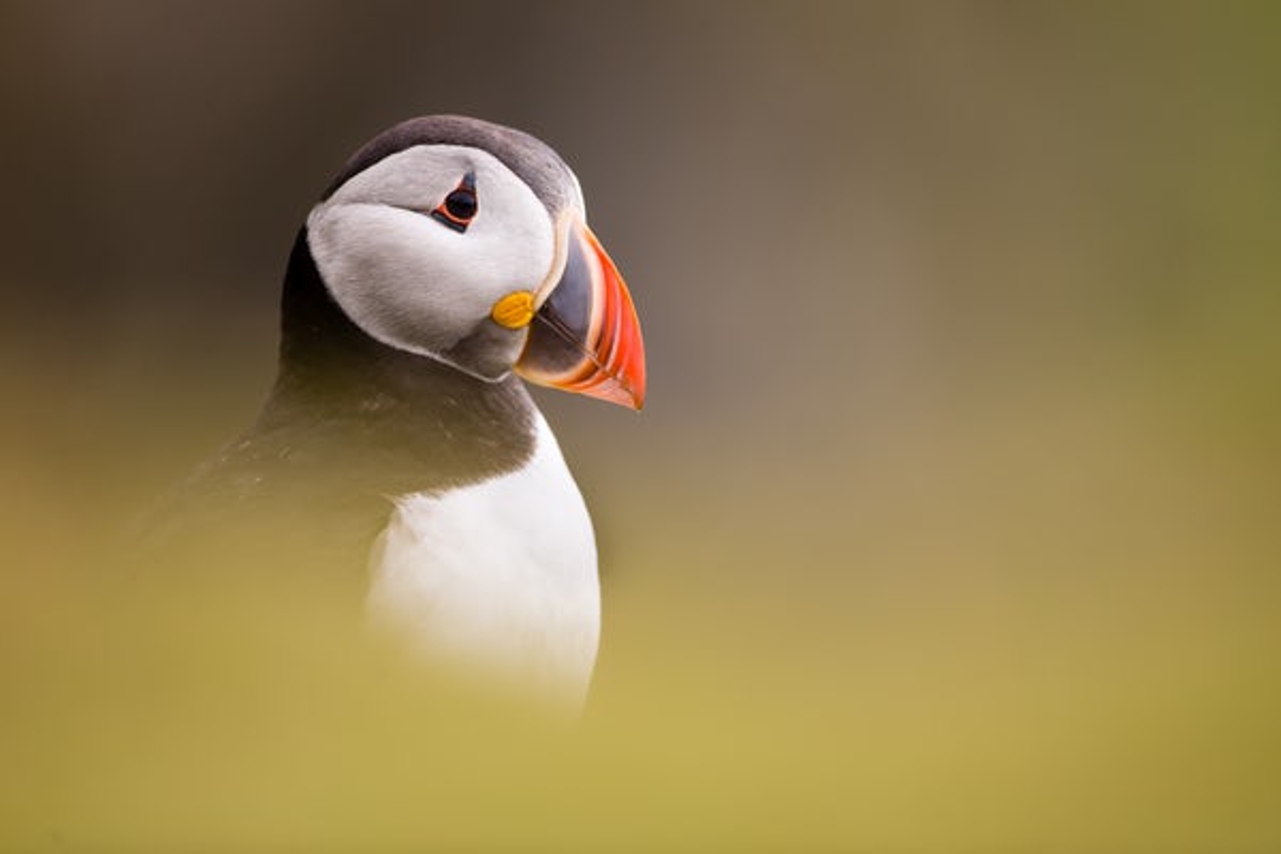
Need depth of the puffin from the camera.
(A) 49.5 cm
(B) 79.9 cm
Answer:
A
